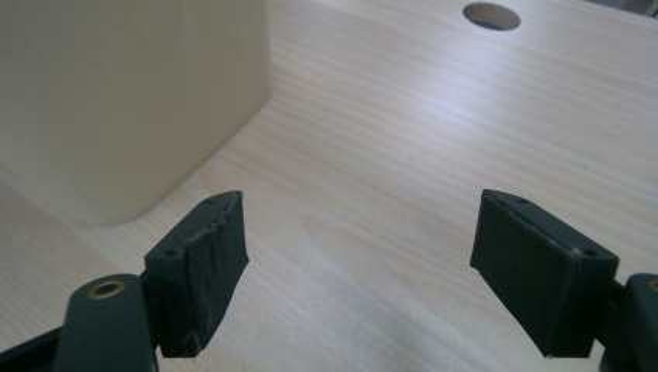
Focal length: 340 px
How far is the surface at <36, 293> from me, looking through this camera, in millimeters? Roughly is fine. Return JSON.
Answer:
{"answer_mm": 142}
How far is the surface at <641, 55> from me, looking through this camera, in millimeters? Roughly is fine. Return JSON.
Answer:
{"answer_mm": 269}
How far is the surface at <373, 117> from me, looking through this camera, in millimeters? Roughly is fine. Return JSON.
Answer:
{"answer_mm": 213}
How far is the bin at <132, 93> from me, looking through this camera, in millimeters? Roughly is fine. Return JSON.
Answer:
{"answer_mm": 127}
